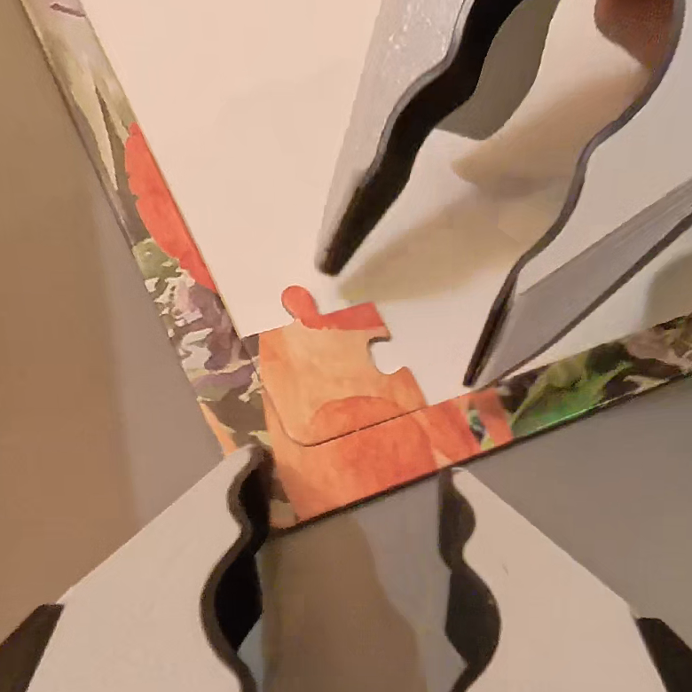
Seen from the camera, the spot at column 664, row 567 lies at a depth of 6.0 inches.
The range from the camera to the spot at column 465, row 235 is 8.0 inches.
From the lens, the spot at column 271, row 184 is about 8.1 inches away.
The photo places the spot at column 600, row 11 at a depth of 8.2 inches.
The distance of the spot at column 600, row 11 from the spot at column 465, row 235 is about 2.5 inches.
